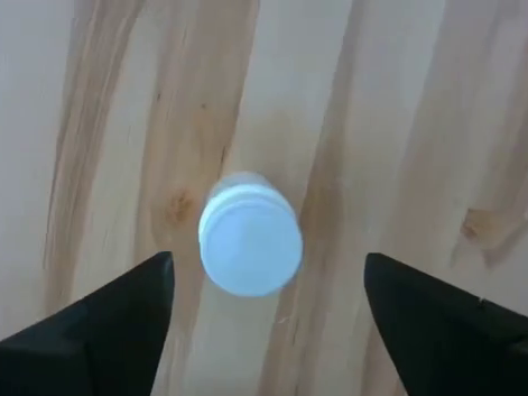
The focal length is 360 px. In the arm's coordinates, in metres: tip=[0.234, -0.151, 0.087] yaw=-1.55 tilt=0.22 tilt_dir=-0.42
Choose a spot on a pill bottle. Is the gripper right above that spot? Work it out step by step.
Pill bottle: at (250, 233)
Where the gripper would land: (266, 260)
Offset right in the image ≈ -0.006 m
Offset up in the image ≈ 0.009 m
Image right, in the arm's axes = (cos(yaw), sin(yaw)) = (cos(-1.55), sin(-1.55)) = (0.021, -1.000)
Image up, in the arm's axes = (-sin(yaw), cos(yaw)) = (1.000, 0.021)
Move = offset right × image right + offset up × image up = -0.006 × (0.021, -1.000) + 0.009 × (1.000, 0.021) = (0.009, 0.006) m
New position = tip + move = (0.234, -0.151) + (0.009, 0.006) = (0.243, -0.145) m
Length of the move = √(0.009² + 0.006²) = 0.011 m
Lined up (within 0.02 m)? 0.011 < 0.02, so yes
